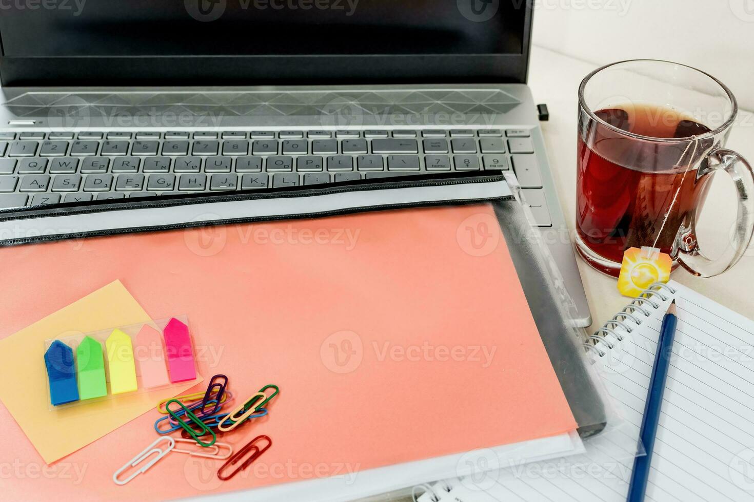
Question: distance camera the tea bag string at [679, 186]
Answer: 47.2 centimetres

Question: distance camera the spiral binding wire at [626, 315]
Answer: 46.5 centimetres

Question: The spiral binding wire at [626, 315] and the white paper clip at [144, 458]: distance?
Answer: 23.4 centimetres

